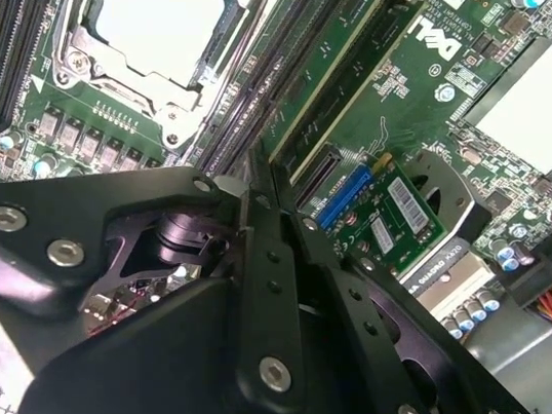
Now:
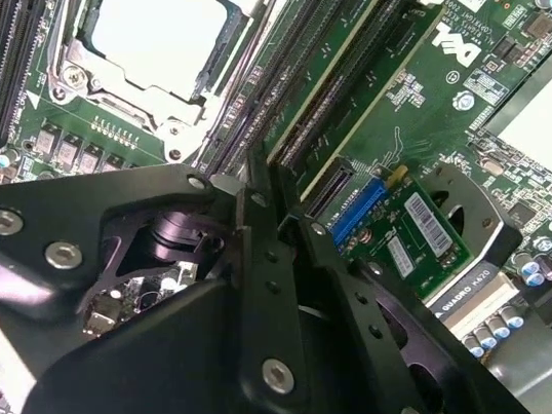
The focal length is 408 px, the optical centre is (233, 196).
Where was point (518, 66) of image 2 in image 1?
[495, 61]
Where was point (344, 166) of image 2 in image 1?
[332, 153]
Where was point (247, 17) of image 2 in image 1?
[243, 9]
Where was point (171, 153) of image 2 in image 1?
[169, 138]
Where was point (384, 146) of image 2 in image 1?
[370, 134]
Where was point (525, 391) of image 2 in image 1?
[499, 371]
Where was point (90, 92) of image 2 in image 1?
[93, 78]
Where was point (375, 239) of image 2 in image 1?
[359, 221]
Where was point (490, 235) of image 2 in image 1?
[463, 213]
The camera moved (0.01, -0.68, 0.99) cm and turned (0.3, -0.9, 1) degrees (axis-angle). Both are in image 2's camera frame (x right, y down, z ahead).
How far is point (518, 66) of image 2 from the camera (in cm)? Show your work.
Same point in image 1: (495, 61)
Lens distortion: small
Without the rotation = (495, 61) rotated by (-0.3, 0.9, -1) degrees = (501, 57)
Disparity in x = 501 - 518 = -17 px
Pixels from centre = 501 - 233 = 268 px
Depth = (focal length × move right - pixels from centre × move ahead) / disparity = (408 × 0.01 - 268 × 0.99) / (-17) = (4.08 - 265.32) / (-17) = -261.24 / (-17) = 15.4 cm
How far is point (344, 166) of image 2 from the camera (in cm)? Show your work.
Same point in image 1: (332, 153)
Lens distortion: small
Without the rotation = (332, 153) rotated by (-0.3, 0.9, -1) degrees = (338, 153)
Disparity in y = 153 - 166 = -13 px
Pixels from centre = 153 - 196 = -43 px
Depth = (focal length × move down - pixels from centre × move ahead) / disparity = (408 × (-0.68) - (-43) × 0.99) / (-13) = (-277.44 - (-42.57)) / (-13) = -234.87 / (-13) = 18.1 cm
